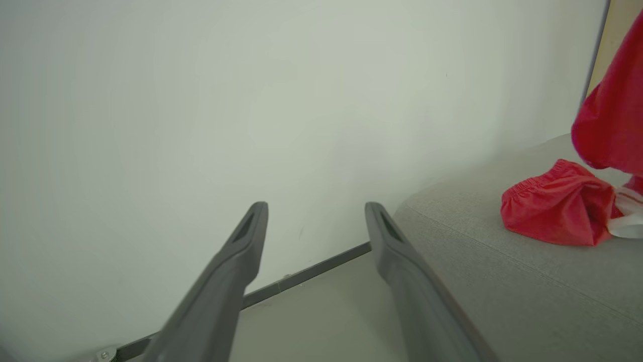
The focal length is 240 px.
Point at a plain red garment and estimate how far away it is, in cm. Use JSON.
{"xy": [556, 209], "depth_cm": 37.1}
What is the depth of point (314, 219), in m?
0.82
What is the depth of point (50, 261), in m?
0.52
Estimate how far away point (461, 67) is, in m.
0.90
